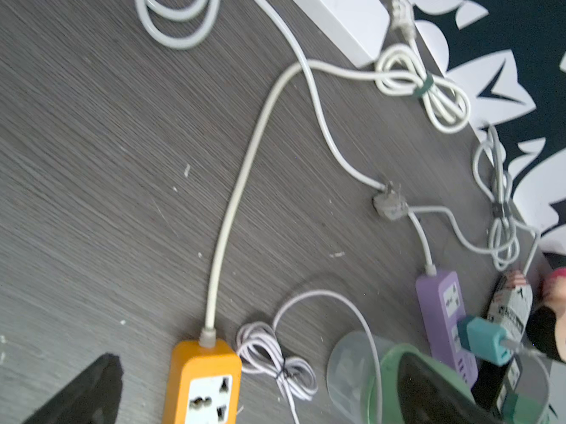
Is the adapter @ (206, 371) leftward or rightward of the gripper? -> To center on the adapter @ (206, 371), the arm must translate left.
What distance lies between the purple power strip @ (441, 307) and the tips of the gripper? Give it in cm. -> The distance from the fingertips to the purple power strip @ (441, 307) is 36.9 cm.
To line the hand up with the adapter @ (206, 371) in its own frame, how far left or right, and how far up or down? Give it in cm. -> In the gripper's frame, pointing the fingers straight at the adapter @ (206, 371) calls for a shift of 3.4 cm left and 10.6 cm down.
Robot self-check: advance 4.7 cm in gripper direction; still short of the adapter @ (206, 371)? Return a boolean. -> true
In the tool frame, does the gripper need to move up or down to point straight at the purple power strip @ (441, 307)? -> In the gripper's frame, the vertical direction toward the purple power strip @ (441, 307) is down.
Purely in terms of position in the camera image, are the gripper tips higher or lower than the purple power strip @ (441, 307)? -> The gripper tips are lower in the camera image.
